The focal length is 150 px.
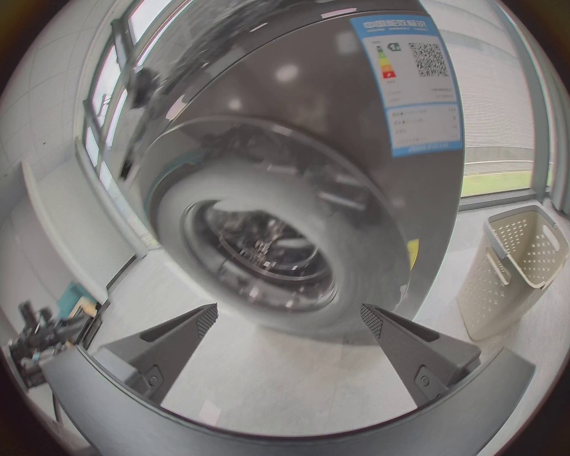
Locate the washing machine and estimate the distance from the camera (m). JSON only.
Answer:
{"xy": [279, 196], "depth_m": 0.165}

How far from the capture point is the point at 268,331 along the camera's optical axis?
1.992 feet

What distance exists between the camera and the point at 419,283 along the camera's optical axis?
0.169m

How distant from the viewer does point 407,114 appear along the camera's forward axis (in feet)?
0.252

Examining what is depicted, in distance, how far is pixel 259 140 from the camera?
13.0 cm

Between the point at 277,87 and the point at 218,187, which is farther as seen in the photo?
the point at 218,187

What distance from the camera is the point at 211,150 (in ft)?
0.494

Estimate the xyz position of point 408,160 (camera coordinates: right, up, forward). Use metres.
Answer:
(0.098, 0.054, 0.097)

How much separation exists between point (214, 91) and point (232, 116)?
31 millimetres

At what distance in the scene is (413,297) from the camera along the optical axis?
0.188 meters

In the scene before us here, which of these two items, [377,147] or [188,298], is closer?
[377,147]

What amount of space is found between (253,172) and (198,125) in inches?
3.20

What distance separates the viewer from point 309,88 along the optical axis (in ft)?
0.291

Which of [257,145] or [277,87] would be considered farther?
[257,145]

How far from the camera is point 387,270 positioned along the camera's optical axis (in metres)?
0.174

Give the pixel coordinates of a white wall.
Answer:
[53,208]

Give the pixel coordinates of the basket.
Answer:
[517,267]

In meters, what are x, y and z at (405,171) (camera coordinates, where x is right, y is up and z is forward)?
(0.098, 0.046, 0.103)

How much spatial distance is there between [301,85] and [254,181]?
4.08 inches

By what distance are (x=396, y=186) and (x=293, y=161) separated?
0.095m
